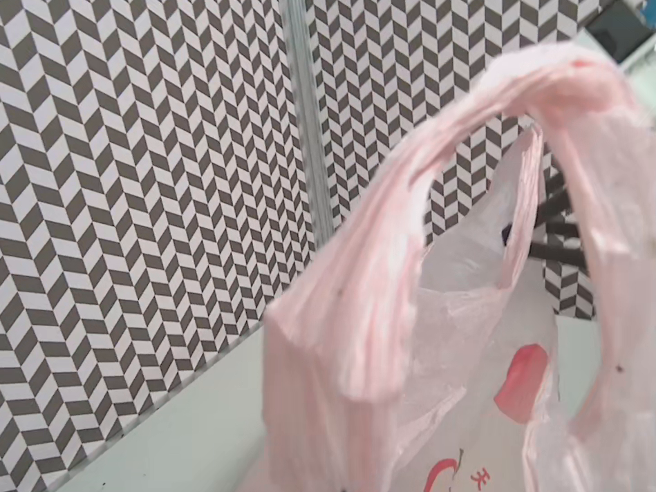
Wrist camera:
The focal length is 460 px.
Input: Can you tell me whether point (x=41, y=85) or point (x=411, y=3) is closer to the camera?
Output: Point (x=41, y=85)
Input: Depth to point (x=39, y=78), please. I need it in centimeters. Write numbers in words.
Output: Fifty-one centimetres
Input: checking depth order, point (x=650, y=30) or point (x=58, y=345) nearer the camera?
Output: Point (x=650, y=30)
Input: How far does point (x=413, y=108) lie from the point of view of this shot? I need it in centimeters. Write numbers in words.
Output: Seventy-eight centimetres
